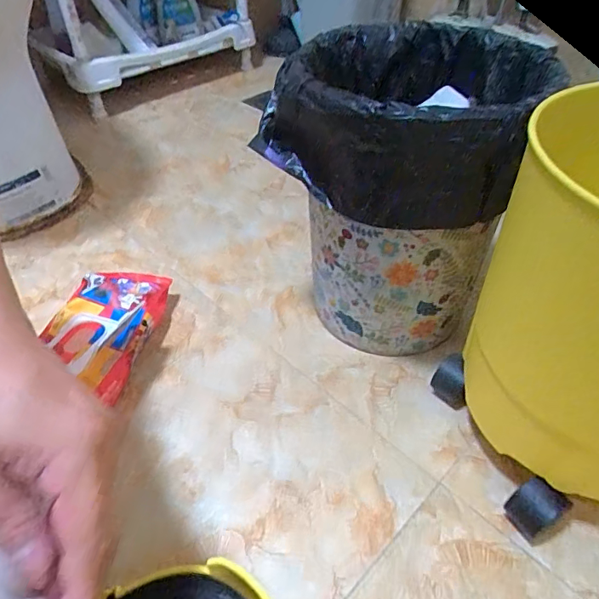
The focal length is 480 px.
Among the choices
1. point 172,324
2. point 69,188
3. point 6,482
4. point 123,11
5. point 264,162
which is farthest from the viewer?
point 123,11

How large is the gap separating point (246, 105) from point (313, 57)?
525 mm

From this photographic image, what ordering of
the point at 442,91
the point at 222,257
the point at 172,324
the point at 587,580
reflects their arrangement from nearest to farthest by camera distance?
the point at 587,580
the point at 442,91
the point at 172,324
the point at 222,257

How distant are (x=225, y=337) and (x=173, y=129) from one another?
1.849ft

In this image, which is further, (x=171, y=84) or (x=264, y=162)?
(x=171, y=84)

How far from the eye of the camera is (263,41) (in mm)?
1583

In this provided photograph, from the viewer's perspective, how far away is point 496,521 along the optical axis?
1.390 feet

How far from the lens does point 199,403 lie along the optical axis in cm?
51.6

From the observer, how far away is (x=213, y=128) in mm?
982

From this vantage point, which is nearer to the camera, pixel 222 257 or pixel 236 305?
pixel 236 305

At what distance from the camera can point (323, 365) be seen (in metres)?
0.551

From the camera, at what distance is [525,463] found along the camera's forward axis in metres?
0.406

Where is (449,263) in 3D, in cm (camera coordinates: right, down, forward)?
(14.4, -3.5, 45.9)

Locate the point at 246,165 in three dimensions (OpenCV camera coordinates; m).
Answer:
(-0.097, -0.244, 0.871)

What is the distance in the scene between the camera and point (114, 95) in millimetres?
1070

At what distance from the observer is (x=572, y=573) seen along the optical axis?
392 mm

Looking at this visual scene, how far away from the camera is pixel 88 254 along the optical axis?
689mm

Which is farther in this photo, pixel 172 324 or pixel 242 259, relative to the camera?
pixel 242 259

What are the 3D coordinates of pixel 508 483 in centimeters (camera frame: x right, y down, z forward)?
(19.7, 17.3, 45.0)

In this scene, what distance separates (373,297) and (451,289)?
8.0 cm

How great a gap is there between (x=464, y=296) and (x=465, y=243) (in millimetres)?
89

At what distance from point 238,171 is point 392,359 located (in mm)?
490

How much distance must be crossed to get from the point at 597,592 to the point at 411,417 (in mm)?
202
